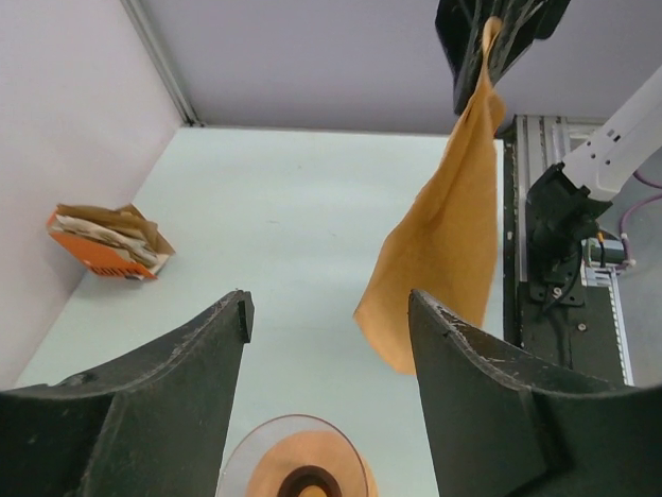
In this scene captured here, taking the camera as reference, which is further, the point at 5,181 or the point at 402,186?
the point at 402,186

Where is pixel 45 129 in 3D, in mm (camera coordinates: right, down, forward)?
(-447, -187, 644)

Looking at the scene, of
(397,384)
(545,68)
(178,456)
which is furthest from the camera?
(545,68)

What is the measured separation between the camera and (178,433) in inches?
3.34

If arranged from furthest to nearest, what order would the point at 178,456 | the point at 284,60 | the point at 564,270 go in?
1. the point at 284,60
2. the point at 564,270
3. the point at 178,456

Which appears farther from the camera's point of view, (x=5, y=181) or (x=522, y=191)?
(x=522, y=191)

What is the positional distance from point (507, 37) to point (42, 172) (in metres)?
0.713

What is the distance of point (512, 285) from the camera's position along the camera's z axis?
23.99 inches

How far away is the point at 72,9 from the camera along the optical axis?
0.673m

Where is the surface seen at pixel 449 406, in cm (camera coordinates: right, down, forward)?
(2.9, 3.9, 10.1)

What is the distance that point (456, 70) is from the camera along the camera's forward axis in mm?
193

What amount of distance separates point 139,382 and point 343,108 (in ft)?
2.885

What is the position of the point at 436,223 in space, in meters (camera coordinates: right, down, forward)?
(0.044, -0.010, 0.172)

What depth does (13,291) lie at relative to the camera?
2.026ft

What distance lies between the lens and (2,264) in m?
0.600

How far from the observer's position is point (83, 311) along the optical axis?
688 millimetres

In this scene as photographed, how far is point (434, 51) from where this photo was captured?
747mm

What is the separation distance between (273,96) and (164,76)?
237 millimetres

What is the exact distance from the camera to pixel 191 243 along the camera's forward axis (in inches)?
29.15

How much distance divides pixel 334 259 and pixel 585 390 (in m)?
0.615

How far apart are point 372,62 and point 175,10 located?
15.38 inches

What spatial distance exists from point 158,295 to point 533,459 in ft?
2.298

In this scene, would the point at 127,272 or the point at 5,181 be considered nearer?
the point at 5,181
